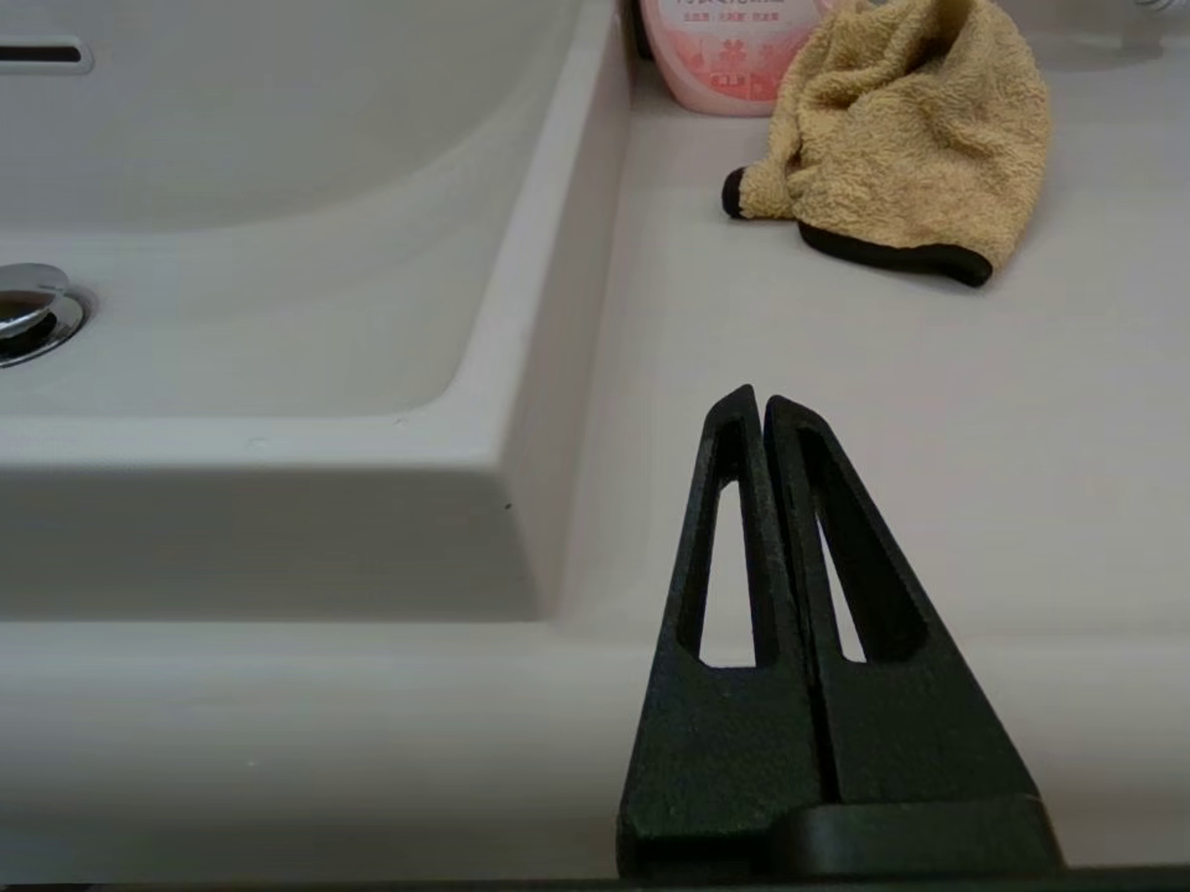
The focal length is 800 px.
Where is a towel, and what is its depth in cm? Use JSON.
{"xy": [909, 128], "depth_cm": 32.6}
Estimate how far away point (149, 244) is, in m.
0.433
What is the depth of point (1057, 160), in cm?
37.7
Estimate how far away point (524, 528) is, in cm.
18.3
